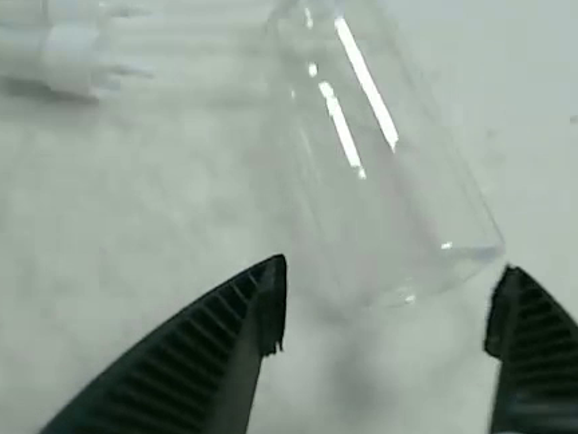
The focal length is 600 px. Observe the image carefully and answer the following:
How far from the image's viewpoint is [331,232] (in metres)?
0.188

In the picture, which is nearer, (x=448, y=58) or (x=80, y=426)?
(x=80, y=426)

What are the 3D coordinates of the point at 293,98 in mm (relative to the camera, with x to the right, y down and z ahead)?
(2, -41, 207)

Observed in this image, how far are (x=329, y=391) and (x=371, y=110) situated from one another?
0.307ft

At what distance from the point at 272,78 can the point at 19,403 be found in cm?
12.6

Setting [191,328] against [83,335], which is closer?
[191,328]

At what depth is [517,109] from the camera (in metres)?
0.199

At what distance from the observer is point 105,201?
0.636ft

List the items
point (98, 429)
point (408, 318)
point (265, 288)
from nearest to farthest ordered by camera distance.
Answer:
point (98, 429) < point (265, 288) < point (408, 318)

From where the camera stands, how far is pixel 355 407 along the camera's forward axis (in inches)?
6.53

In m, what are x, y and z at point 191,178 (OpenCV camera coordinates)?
(-0.031, -0.012, 0.196)

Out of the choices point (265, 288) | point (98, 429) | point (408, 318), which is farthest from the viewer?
point (408, 318)

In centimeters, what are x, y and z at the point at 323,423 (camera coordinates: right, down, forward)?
(0.9, 5.6, 16.5)

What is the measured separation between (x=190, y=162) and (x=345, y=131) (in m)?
0.052

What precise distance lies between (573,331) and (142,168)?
14.0cm

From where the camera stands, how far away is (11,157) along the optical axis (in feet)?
0.660

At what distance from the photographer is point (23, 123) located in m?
0.206

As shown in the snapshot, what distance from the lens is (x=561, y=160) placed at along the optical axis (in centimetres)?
19.0

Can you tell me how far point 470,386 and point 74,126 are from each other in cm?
14.8

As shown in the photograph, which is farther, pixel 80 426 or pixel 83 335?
pixel 83 335

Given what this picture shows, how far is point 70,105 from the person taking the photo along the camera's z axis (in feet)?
0.680

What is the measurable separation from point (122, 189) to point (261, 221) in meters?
0.046

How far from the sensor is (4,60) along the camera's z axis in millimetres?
210
